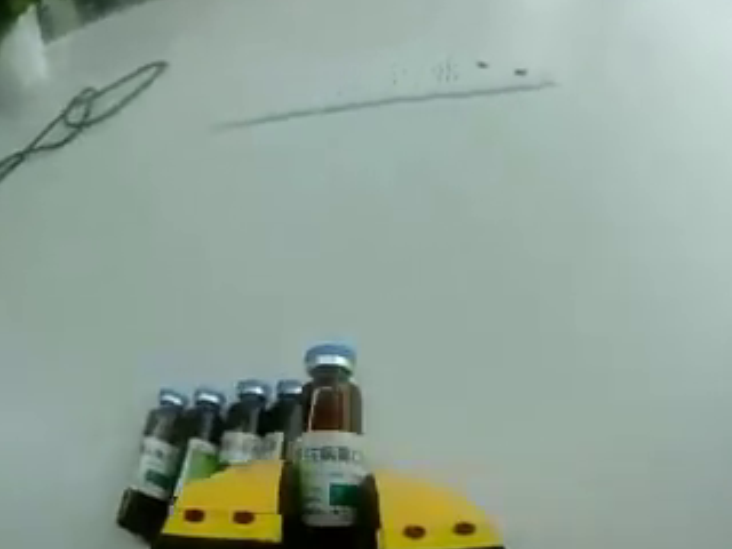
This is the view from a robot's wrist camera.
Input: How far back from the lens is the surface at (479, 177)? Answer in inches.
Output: Around 10.9in.
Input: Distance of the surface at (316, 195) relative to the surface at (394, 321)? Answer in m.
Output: Around 0.109m.
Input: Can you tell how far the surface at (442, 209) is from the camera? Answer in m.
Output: Around 0.265m.
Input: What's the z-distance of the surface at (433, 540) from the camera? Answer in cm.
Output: Around 7.9cm.
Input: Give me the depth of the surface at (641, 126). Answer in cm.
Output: Around 28.3cm.
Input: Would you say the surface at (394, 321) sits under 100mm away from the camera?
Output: No.
